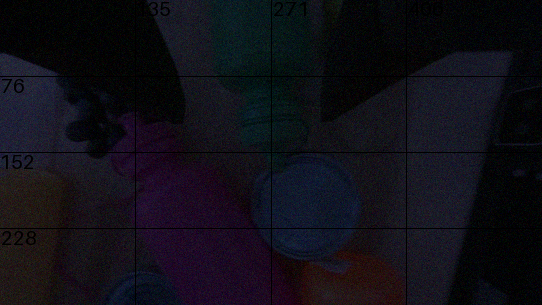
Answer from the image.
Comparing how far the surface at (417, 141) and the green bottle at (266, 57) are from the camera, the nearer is the green bottle at (266, 57).
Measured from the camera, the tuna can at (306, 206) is 0.211 metres away.
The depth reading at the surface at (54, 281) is 0.261 metres.
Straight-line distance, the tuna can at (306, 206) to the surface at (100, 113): 0.179 metres.
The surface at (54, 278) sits 0.261 metres from the camera.
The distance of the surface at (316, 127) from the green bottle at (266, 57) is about 0.083 metres.
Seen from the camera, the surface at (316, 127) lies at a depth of 0.239 metres.
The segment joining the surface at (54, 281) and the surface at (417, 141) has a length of 0.358 metres.
